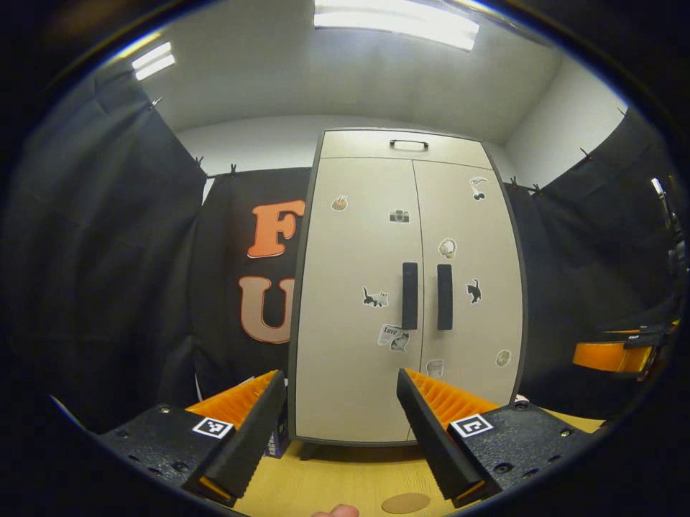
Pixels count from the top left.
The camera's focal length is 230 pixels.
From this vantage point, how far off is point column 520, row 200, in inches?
Estimated at 41.0 inches.
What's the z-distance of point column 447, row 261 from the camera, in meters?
Looks like 0.463 meters.
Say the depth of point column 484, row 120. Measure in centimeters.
It's roughly 142.0 centimeters from the lens.
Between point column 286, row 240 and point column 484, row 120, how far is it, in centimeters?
It's about 207.1 centimeters.
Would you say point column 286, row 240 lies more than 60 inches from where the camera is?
No
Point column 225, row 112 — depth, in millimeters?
1379 millimeters, roughly.
